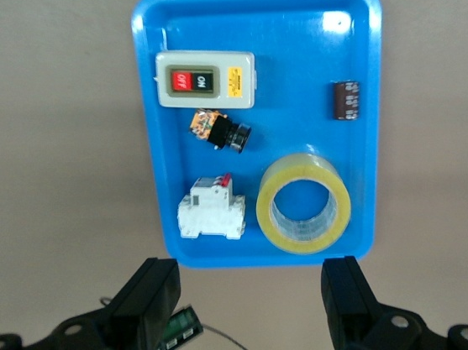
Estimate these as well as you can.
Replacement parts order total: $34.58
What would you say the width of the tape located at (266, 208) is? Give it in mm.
about 109 mm
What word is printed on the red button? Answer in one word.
OFF
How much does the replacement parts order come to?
It comes to $34.58.
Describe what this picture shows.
A blue tray on a plain surface holds a push-button switch box, a rotary or push switch, a white circuit breaker, a dark cylindrical component and a roll of tape, with black gripper jaws at the bottom edge.
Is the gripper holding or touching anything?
No, the gripper's jaws are open and not holding anything.
